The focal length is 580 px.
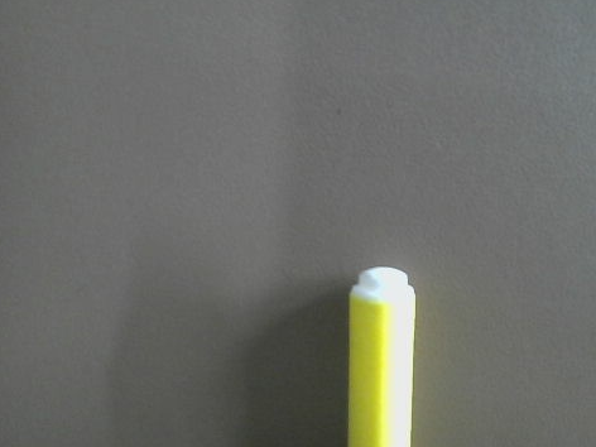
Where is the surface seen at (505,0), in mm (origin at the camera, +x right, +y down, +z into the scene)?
(52, -56, 144)

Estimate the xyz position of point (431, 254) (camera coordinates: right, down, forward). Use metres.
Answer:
(0.035, 0.008, 0.150)

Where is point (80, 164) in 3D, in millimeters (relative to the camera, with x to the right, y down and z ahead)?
(-56, -15, 153)

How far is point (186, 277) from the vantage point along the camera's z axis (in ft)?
0.505

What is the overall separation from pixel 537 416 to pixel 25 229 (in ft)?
0.467

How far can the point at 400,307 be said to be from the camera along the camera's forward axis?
5.44 inches

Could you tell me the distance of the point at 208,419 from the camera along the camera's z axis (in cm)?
15.6

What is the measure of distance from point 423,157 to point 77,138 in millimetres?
88

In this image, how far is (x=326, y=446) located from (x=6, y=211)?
0.103 m

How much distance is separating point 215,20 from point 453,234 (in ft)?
0.267

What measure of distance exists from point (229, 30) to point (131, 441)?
4.33 inches

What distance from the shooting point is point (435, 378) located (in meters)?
0.152

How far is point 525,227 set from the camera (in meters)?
0.148

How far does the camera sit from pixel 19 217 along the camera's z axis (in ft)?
0.509

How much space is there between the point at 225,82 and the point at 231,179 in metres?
0.025

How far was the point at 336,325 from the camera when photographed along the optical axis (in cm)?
15.2

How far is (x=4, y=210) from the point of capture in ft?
0.509

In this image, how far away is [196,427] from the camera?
15.7cm
